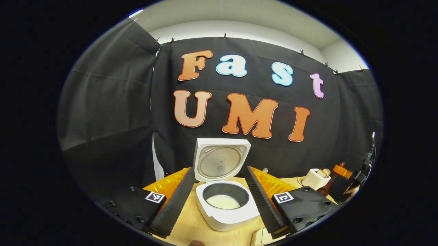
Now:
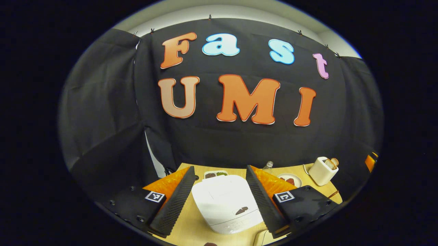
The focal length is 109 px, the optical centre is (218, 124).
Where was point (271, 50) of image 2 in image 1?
[273, 73]
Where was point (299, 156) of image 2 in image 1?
[293, 170]
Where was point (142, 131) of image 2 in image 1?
[151, 134]
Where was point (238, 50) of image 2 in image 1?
[245, 71]
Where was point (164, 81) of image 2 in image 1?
[180, 92]
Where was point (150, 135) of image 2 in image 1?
[157, 139]
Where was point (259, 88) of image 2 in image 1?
[260, 107]
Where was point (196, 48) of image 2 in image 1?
[211, 66]
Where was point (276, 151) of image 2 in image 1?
[272, 162]
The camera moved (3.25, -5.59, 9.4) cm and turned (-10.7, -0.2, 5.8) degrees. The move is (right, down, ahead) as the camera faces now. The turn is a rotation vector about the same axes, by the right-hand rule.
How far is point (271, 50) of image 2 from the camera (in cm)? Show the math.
In image 1: (273, 73)
Lens distortion: too large to triangulate
Depth ≈ 45.4 cm
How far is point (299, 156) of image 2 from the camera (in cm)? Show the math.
In image 1: (293, 170)
Lens distortion: too large to triangulate
Depth ≈ 66.1 cm
